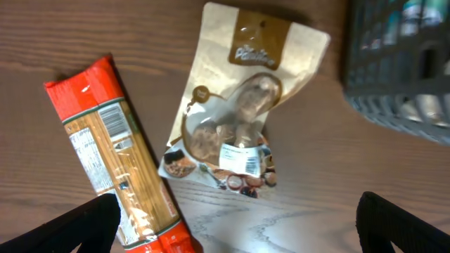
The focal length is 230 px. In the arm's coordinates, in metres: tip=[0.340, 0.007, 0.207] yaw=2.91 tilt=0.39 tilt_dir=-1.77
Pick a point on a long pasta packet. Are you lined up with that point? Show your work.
Long pasta packet: at (120, 169)
Going straight down, the gripper lands at: (228, 145)
Gap right in the image ~ -0.138 m
Gap up in the image ~ -0.035 m
Image right, in the arm's axes = (cos(yaw), sin(yaw)) = (cos(2.91), sin(2.91)) = (-0.973, 0.230)
Image up, in the arm's axes = (-sin(yaw), cos(yaw)) = (-0.230, -0.973)
Move = gap right * image right + gap up * image up = -0.138 * (-0.973, 0.230) + (-0.035) * (-0.230, -0.973) = (0.142, 0.002) m
Goal = tip + move = (0.340, 0.007) + (0.142, 0.002) = (0.482, 0.009) m
Length of the move = sqrt(0.142**2 + 0.002**2) = 0.142 m
Lined up (within 0.02 m)? 0.142 >= 0.02, so no
